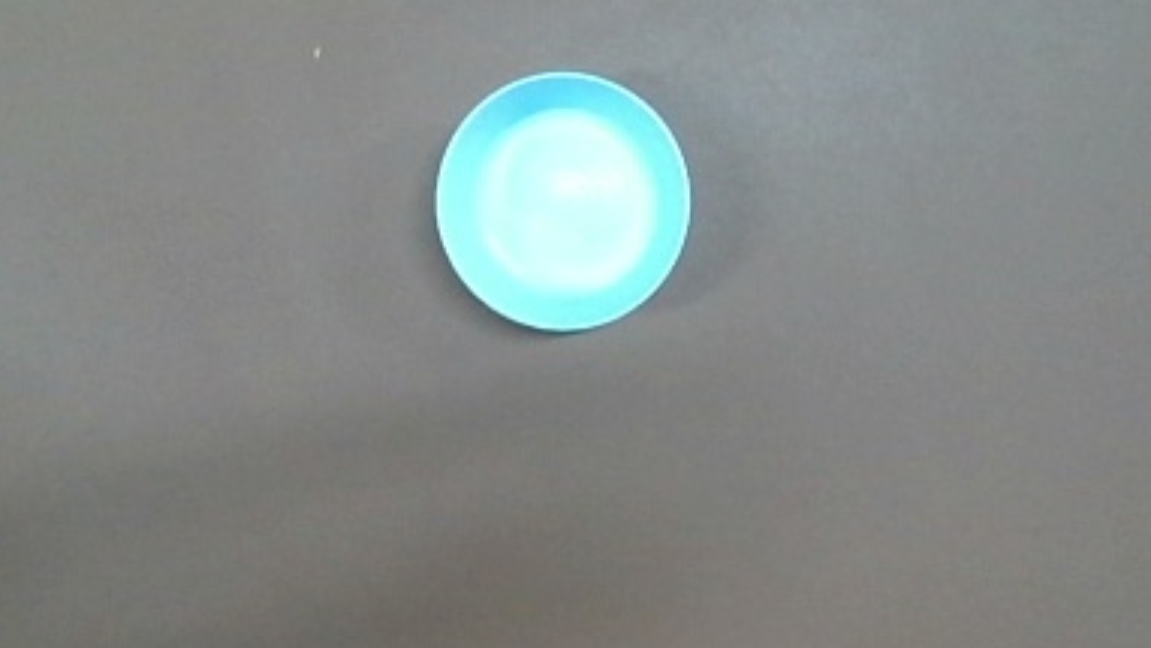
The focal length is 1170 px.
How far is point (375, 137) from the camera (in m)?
0.594
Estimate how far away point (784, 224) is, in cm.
59.6
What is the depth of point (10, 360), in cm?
61.5
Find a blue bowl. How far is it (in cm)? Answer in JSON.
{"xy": [561, 179], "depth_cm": 58.6}
